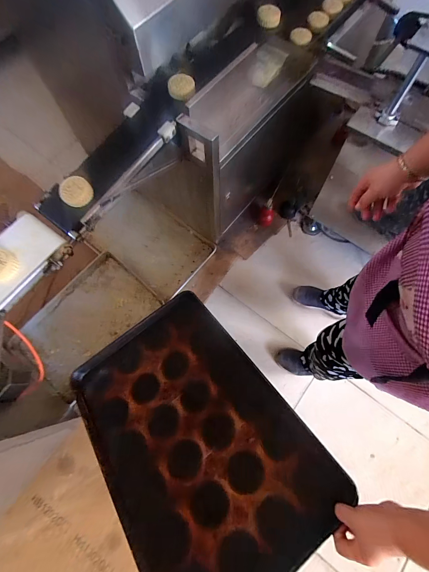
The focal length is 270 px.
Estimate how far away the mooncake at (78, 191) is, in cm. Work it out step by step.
Opposite edges: (58, 191), (93, 191)
Physical size ≈ 8.7 cm
Apparent size = 93 − 58 = 35 px
Distance from the camera = focal length × physical size ÷ apparent size = 270 × 8.7 ÷ 35 = 67.1 cm
